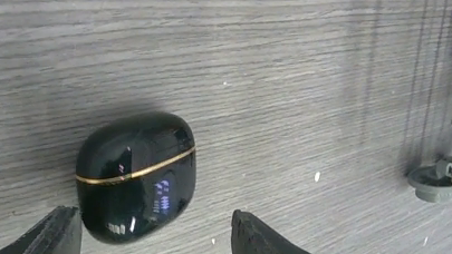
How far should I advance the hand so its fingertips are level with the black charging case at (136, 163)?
approximately 1.3 centimetres
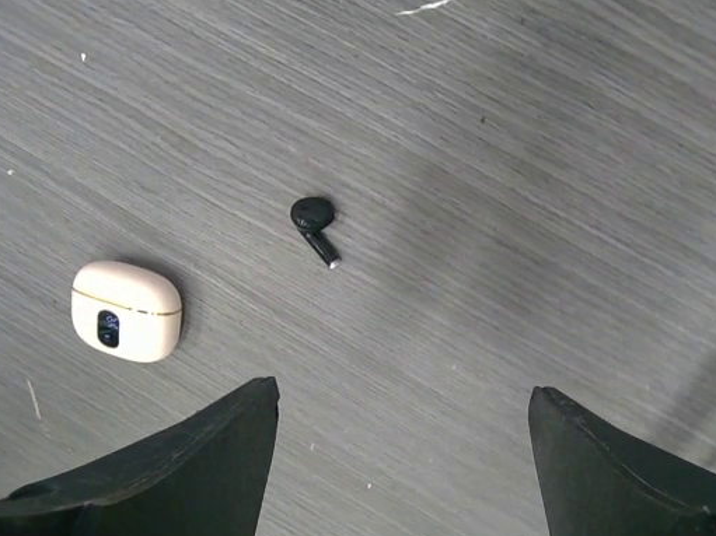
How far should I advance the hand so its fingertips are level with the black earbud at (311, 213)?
approximately 10.5 centimetres
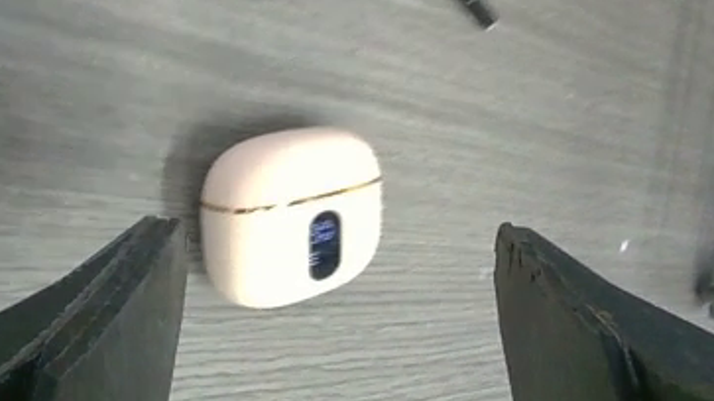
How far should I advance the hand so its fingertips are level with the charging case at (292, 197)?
approximately 2.9 centimetres
